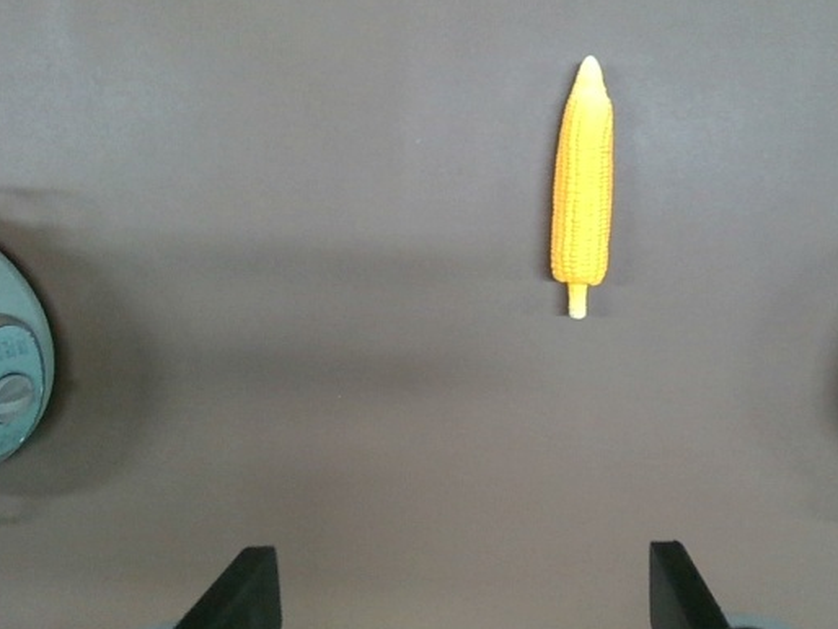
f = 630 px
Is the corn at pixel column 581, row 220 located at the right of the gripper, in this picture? Yes
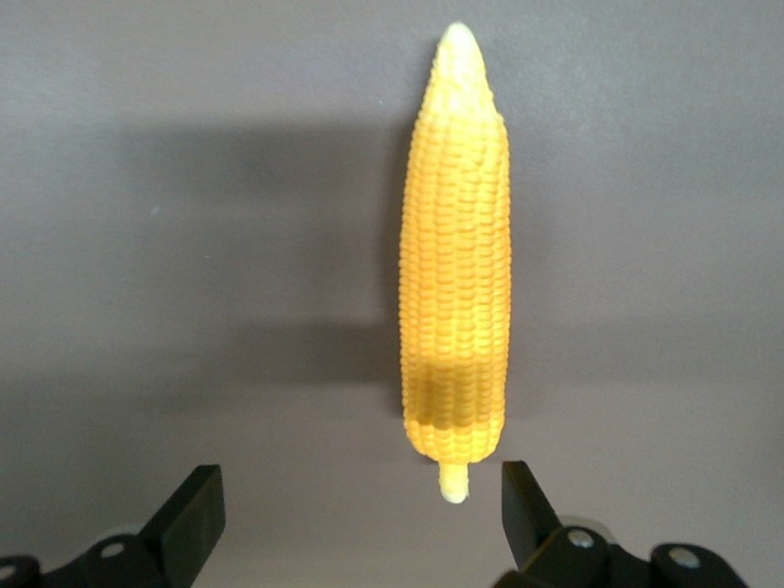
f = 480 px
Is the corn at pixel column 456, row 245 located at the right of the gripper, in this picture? Yes
